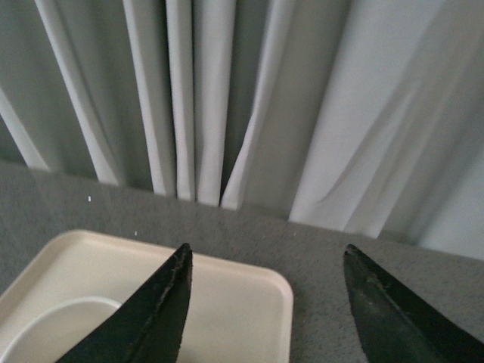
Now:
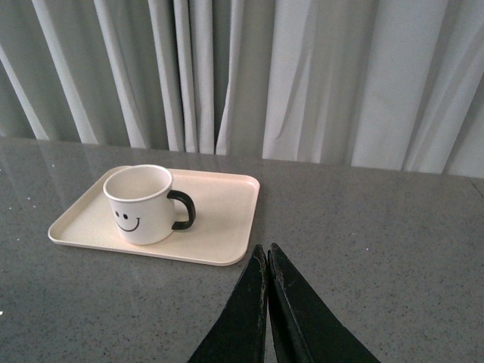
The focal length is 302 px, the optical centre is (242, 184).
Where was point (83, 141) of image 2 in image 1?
[29, 164]
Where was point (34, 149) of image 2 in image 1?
out of view
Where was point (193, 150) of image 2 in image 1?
[188, 197]
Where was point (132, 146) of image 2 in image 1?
[100, 179]
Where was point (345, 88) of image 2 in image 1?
[449, 142]
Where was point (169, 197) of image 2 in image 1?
out of view
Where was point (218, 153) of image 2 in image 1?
[224, 206]
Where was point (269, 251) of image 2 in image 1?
on the gripper
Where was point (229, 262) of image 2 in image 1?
out of view
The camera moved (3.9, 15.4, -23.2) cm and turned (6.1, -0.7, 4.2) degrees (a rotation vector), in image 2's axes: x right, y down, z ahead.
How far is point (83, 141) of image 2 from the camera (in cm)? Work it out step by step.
Match in image 1: (29, 164)
Lens distortion: small
With the camera's turn undone = (29, 164) rotated by (-6.1, 0.7, -4.2) degrees = (34, 212)
Disparity in y = 212 − 141 = 71 px
Pixels from centre = 212 − 184 = 28 px
Depth = (focal length × move down − pixels from centre × move ahead) / disparity = (302 × 15.4 − 28 × (-23.2)) / 71 = (4650.8 − (-649.6)) / 71 = 5300.4 / 71 = 74.7 cm
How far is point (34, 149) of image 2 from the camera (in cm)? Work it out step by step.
Match in image 1: out of view, so can't triangulate
Estimated depth ≈ 71.6 cm
